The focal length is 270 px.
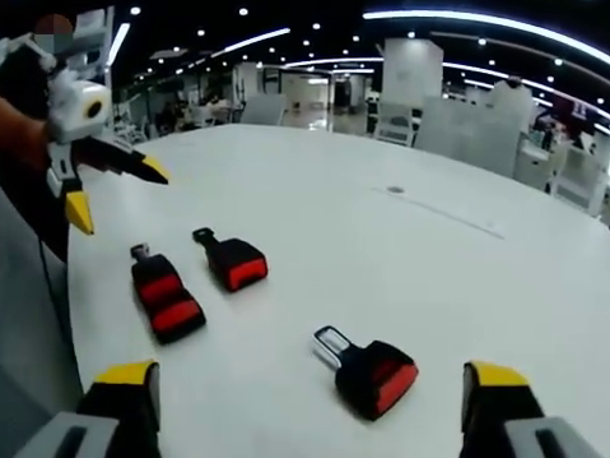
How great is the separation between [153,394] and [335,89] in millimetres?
6454

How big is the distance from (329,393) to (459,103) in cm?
120.8

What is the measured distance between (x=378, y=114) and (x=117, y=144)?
3.04 metres

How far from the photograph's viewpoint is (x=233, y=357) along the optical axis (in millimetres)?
200

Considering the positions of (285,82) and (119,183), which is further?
(285,82)

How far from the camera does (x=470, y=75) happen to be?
4.59 m

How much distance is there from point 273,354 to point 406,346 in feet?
0.39

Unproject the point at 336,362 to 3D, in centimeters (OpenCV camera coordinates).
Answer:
(2.7, 10.8, 19.9)

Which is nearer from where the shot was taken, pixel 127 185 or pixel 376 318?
pixel 376 318

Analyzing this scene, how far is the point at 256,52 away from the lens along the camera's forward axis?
5.32 meters

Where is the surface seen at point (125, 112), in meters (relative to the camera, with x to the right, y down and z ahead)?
(-3.868, -2.618, 4.525)

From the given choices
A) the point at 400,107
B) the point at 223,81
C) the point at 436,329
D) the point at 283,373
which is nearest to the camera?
the point at 283,373

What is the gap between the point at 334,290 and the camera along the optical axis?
28.1cm

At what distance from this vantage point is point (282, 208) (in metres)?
0.47

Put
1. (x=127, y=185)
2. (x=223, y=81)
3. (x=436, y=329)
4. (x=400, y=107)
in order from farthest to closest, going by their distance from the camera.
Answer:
(x=223, y=81) > (x=400, y=107) > (x=127, y=185) > (x=436, y=329)

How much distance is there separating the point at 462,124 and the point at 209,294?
1.13 metres

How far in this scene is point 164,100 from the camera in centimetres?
518.8

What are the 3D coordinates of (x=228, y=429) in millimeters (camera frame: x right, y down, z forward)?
(-52, 137, 142)

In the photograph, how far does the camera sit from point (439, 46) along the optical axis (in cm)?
379.6

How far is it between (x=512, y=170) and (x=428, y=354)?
3.242ft

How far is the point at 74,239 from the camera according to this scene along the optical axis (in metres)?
0.37

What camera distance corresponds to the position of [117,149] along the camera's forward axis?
0.874ft

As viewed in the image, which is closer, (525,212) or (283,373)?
(283,373)
